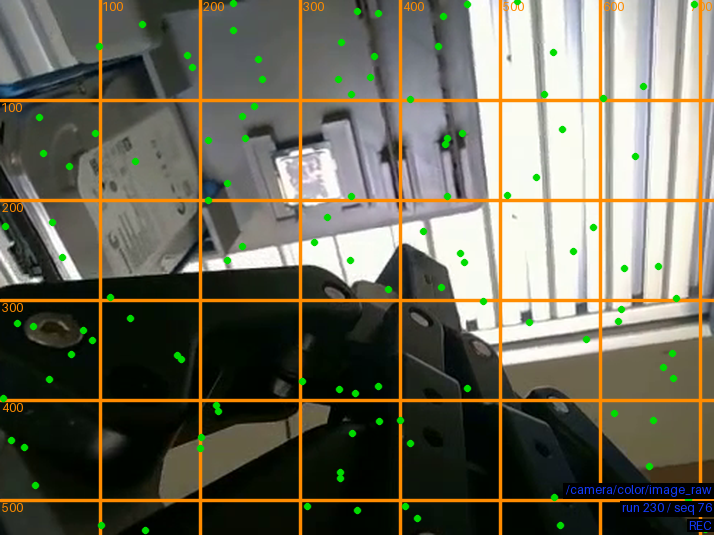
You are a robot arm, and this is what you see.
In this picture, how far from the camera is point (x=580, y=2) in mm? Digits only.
310
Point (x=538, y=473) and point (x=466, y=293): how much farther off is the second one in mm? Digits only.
320
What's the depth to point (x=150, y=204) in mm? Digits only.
298
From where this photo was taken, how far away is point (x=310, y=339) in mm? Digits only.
105
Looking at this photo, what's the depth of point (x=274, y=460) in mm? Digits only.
76
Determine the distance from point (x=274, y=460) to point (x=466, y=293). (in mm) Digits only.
336
